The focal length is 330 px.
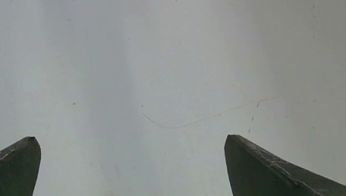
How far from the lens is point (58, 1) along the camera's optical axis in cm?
47.4

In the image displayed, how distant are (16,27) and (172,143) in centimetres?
28.8

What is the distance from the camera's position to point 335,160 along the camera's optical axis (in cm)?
38.3

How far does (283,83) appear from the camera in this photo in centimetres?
41.6

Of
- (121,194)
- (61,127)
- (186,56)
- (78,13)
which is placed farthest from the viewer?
(78,13)

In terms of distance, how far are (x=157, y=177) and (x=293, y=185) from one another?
30.4 cm

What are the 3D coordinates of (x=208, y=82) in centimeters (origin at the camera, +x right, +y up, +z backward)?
(4.4, 1.9, -42.0)

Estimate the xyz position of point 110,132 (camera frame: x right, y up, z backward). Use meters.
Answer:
(-0.078, -0.042, -0.402)

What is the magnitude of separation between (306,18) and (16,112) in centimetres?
40.0

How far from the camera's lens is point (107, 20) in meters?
0.458

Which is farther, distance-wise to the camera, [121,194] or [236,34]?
[236,34]

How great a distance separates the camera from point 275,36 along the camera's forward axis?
0.438 meters

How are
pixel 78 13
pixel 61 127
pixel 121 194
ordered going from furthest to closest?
pixel 78 13, pixel 61 127, pixel 121 194

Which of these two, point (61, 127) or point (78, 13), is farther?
point (78, 13)

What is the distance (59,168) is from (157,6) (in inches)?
10.07

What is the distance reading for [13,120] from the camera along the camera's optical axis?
1.352 ft

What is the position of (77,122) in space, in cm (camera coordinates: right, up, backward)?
(-12.3, -3.2, -40.8)

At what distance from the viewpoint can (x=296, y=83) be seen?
1.363 feet

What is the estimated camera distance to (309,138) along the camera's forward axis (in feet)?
1.288

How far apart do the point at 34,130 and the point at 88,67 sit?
11.0 cm

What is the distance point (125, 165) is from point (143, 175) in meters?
0.025

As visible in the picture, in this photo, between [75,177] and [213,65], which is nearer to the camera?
[75,177]

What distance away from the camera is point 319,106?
40.5cm
